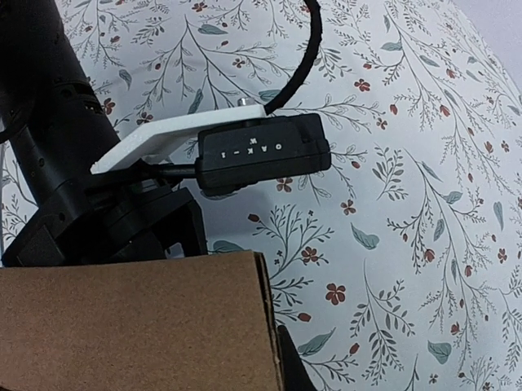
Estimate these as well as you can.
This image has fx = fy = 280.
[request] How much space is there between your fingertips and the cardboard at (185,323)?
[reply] About 0.049m straight-line.
